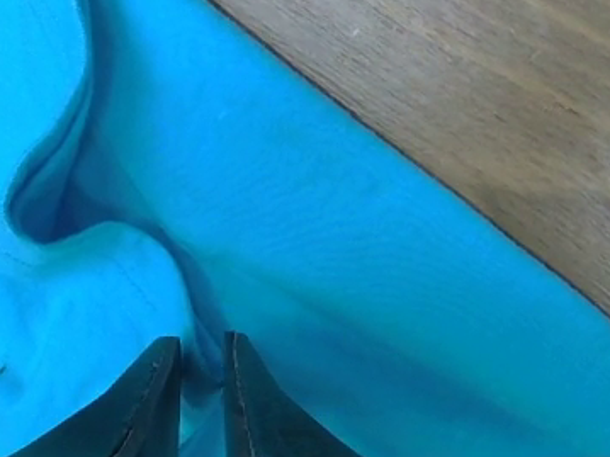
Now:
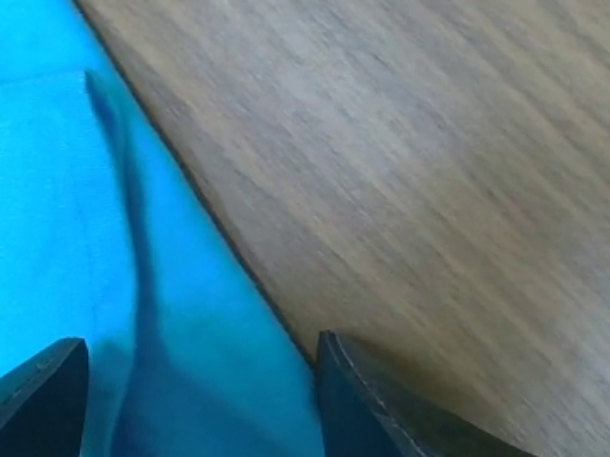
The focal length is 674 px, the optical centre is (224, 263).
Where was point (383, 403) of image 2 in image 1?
on the gripper
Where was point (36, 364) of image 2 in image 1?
on the gripper
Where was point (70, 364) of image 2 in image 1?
on the gripper
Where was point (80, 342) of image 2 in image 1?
on the gripper
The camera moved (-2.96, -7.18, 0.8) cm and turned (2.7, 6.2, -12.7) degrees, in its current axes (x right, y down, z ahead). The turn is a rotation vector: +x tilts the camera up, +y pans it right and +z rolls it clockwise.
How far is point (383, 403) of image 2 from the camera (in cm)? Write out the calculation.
Match in image 1: it moves with the camera, so can't triangulate
Depth by eye: about 10.1 cm
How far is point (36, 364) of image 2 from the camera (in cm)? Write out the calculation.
Match in image 1: it moves with the camera, so can't triangulate
Depth by eye: about 12.4 cm
